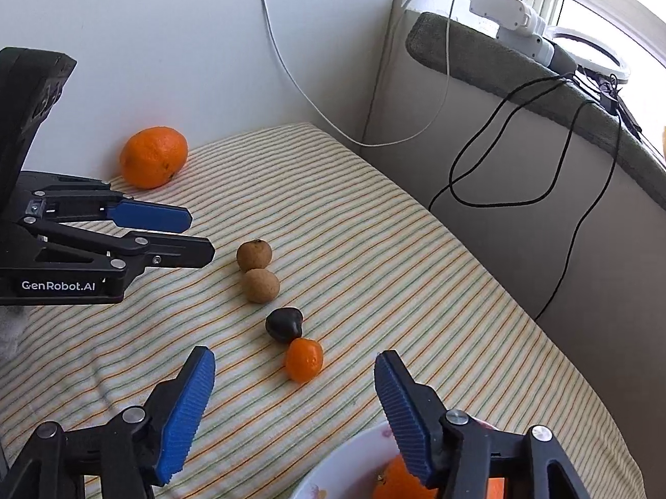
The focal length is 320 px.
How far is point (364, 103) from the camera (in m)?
0.452
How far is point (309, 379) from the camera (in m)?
0.190
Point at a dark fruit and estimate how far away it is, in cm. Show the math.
Location: (285, 321)
Edge pixels: (265, 325), (301, 325)
Apparent span = 301 - 265 = 36 px
True span ≈ 2.4 cm
Depth = focal length · true span / apparent span = 320 · 2.4 / 36 = 21.3 cm
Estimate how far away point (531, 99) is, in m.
0.235
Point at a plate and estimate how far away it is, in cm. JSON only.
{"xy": [325, 496], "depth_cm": 13.3}
